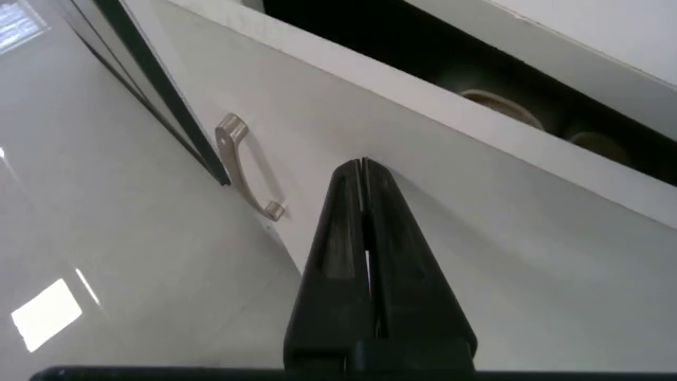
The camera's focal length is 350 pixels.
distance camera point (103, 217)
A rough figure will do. 1.06 m.
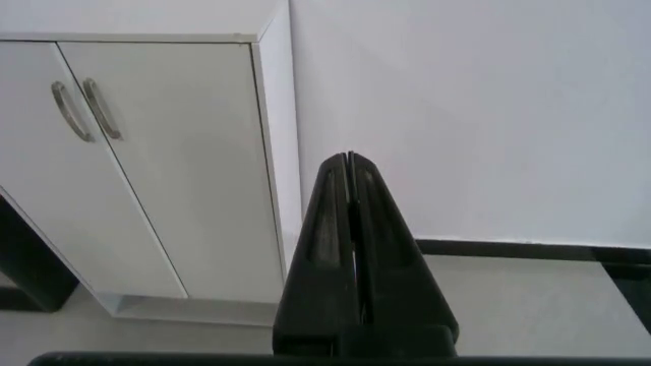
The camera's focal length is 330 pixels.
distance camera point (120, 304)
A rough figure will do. 0.98 m.
